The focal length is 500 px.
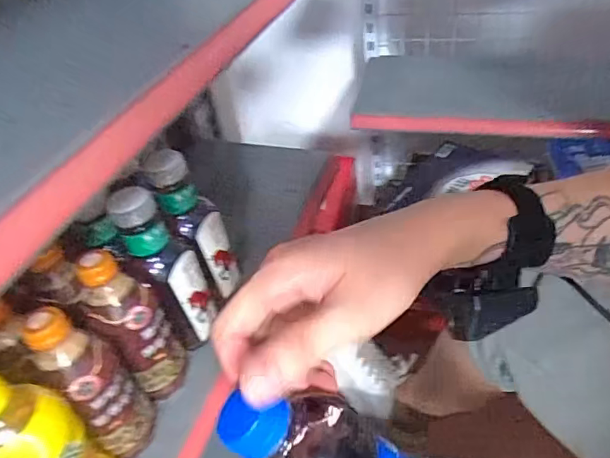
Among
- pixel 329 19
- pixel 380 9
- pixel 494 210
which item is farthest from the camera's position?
pixel 329 19

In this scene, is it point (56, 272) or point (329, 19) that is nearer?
point (56, 272)

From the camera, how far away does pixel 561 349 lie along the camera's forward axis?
0.47m

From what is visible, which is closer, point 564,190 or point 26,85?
point 564,190

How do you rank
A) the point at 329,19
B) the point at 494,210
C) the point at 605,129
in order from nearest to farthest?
the point at 494,210, the point at 605,129, the point at 329,19

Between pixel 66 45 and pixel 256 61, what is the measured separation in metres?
0.53

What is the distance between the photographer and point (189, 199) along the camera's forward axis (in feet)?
1.82

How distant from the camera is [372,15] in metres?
1.01

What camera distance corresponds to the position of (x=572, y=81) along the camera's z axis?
43.25 inches

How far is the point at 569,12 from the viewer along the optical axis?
987 millimetres

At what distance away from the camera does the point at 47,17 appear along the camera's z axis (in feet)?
2.53

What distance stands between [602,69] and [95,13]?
1031mm

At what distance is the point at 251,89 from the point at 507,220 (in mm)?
1189

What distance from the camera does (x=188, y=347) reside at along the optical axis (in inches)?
23.41

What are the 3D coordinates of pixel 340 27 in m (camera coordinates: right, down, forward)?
(0.090, -0.489, 1.193)

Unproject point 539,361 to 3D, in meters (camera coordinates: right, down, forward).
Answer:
(0.231, 0.129, 0.483)

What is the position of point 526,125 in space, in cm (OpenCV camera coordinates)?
(39.0, -18.2, 84.5)

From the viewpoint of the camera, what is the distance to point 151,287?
20.60 inches

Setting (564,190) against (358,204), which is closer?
(564,190)

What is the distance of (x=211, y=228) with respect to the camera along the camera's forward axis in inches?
23.11

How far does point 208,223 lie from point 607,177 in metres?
0.41

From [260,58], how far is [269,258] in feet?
3.58

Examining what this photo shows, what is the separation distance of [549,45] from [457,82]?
0.21 meters
